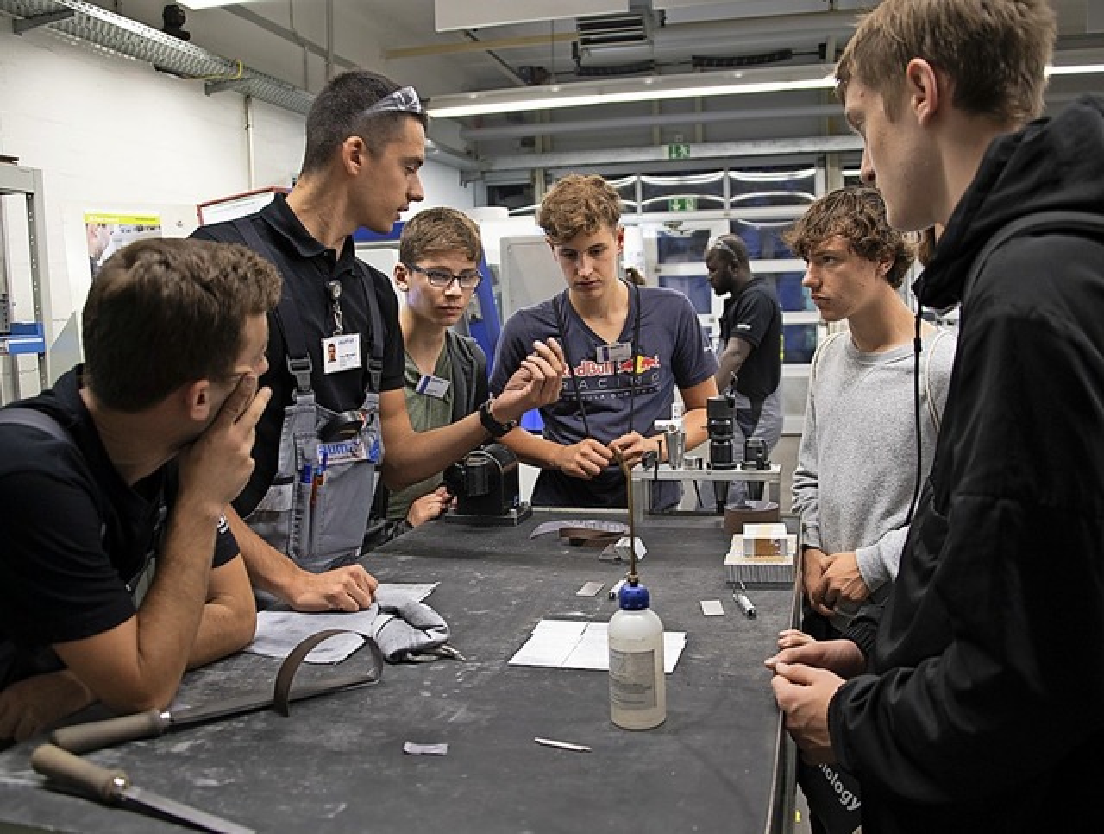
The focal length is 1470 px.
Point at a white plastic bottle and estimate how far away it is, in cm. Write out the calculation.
Location: (635, 662)
Endpoints: (632, 581), (639, 729)
Size in pixels = sqrt((639 - 632)^2 + (729 - 581)^2) = 148 px
Physical size ≈ 18.0 cm
Depth = focal length * physical size / size in pixels = 1470 * 18.0 / 148 = 178.8 cm
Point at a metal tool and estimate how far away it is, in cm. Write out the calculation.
Location: (219, 708)
Endpoints: (54, 743), (382, 660)
Size in pixels = sqrt((382 - 54)^2 + (743 - 660)^2) = 338 px
Physical size ≈ 41.0 cm
Depth = focal length * physical size / size in pixels = 1470 * 41.0 / 338 = 178.3 cm
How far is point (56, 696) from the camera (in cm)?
182.7
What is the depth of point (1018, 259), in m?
1.515
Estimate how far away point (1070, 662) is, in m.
1.507
